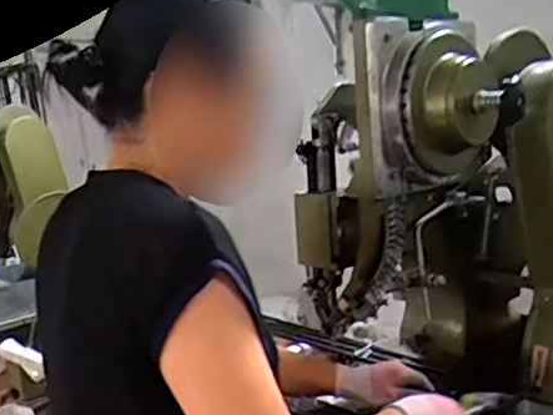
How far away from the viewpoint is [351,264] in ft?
3.696

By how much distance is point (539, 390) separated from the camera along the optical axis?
1167mm

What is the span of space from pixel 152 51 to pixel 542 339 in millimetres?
818

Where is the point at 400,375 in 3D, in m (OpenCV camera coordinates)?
(0.184, 0.250, 1.072)

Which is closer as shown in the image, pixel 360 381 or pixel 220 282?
pixel 220 282

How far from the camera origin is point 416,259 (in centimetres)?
120.0

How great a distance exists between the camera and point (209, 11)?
831 mm

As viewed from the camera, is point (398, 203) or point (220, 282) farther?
point (398, 203)

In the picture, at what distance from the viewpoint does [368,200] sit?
1056 mm

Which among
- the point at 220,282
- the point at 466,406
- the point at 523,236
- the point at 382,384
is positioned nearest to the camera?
the point at 220,282

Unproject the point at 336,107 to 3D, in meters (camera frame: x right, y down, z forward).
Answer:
(0.093, -0.154, 1.140)

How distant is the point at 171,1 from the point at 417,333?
0.830m

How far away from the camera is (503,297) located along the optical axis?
4.425 feet

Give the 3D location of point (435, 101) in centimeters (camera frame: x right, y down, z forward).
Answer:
(21.5, -14.3, 99.5)

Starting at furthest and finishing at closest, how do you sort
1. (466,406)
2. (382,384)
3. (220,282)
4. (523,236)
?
(523,236) → (382,384) → (466,406) → (220,282)

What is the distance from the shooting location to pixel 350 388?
3.635 feet

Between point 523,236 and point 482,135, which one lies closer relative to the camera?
point 482,135

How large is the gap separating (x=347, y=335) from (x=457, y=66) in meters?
0.620

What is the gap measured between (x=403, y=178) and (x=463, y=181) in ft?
0.702

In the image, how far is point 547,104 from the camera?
1.148m

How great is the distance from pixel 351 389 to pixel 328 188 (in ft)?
1.032

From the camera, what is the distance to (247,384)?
0.679 metres

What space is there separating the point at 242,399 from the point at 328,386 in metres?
0.459
